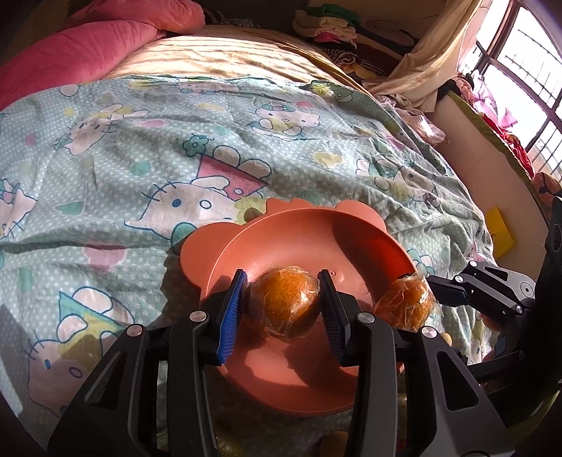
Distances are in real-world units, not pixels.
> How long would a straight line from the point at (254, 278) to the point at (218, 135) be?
roughly 146mm
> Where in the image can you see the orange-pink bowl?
(369, 246)
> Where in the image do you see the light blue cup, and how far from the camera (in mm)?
This image doesn't seem to have a light blue cup in it.
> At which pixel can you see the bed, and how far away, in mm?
(104, 168), 131mm
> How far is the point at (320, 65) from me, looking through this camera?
roughly 562mm
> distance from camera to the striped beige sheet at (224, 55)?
roughly 410mm
